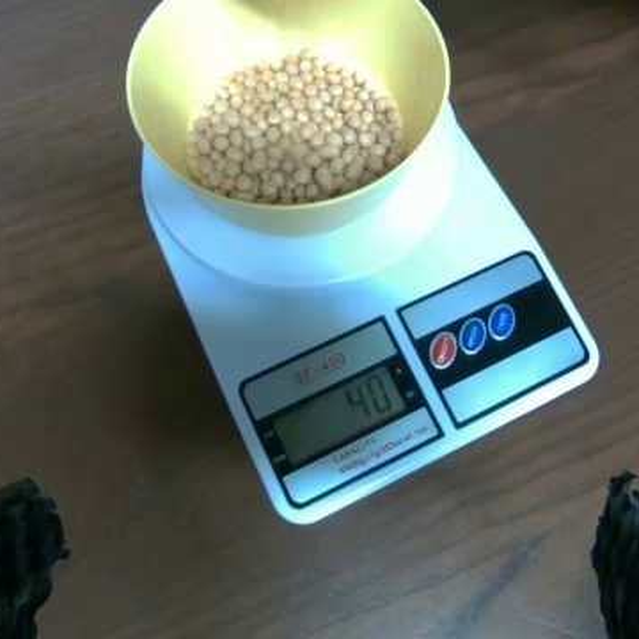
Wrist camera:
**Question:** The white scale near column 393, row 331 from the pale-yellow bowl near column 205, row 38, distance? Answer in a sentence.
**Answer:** The actual distance between the white scale near column 393, row 331 and the pale-yellow bowl near column 205, row 38 is close to 0.144 m.

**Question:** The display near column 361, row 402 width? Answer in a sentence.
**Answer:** The display near column 361, row 402 is approximately 0.019 m in width.

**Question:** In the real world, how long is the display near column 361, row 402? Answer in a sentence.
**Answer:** Along its longest axis, the display near column 361, row 402 measures 0.052 m.

